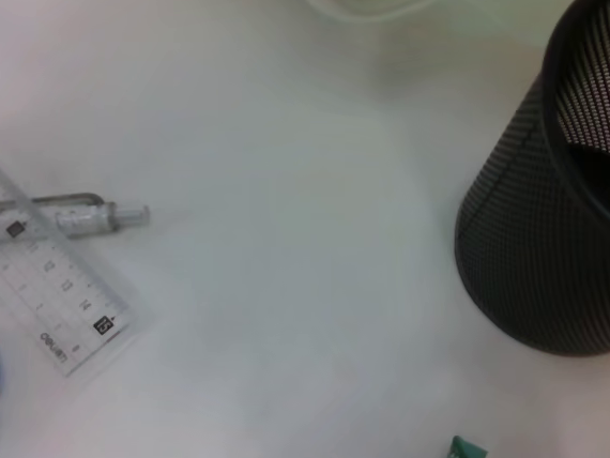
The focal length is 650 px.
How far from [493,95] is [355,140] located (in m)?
0.06

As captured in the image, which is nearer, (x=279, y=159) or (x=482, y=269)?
(x=482, y=269)

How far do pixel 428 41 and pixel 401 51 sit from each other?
1.2cm

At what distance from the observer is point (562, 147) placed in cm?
13.9

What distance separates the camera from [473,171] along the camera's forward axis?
0.810 feet

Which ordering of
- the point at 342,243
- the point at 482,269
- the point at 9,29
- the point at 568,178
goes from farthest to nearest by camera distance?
1. the point at 9,29
2. the point at 342,243
3. the point at 482,269
4. the point at 568,178

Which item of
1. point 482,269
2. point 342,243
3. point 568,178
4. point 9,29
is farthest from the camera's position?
point 9,29

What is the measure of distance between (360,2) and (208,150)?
0.09 meters

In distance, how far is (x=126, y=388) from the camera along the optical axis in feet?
0.73

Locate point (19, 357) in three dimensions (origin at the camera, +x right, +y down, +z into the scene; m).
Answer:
(-0.098, 0.044, 0.227)

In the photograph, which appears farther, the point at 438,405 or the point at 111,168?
the point at 111,168

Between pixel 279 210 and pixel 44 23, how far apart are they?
0.13 meters

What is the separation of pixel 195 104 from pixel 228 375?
0.11 metres

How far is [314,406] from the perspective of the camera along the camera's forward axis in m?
0.22

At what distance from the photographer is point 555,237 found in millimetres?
156

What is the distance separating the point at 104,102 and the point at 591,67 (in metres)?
0.18

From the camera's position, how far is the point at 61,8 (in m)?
0.28

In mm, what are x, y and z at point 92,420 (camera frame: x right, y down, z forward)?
(-71, 64, 219)

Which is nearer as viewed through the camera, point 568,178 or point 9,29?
point 568,178

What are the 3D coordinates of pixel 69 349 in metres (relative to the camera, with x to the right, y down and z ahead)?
(-0.081, 0.042, 0.227)

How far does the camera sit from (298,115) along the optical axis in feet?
0.84

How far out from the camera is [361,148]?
0.824 feet

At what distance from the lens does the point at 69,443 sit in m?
0.22
